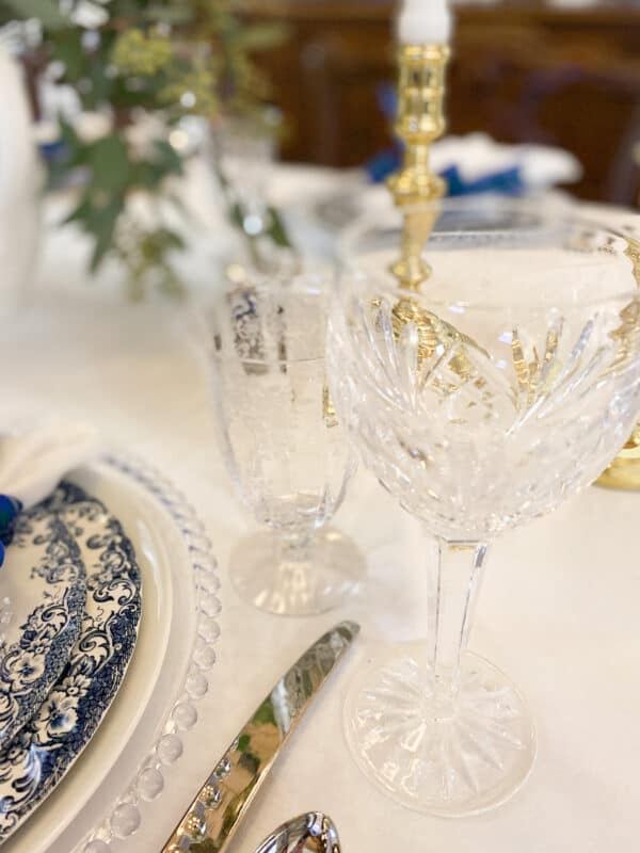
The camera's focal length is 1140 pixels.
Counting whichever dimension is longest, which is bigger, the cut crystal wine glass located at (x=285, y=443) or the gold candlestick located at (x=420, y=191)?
the gold candlestick

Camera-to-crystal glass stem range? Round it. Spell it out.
fifty-one centimetres

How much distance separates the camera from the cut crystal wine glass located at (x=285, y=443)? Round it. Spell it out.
fifty-one centimetres

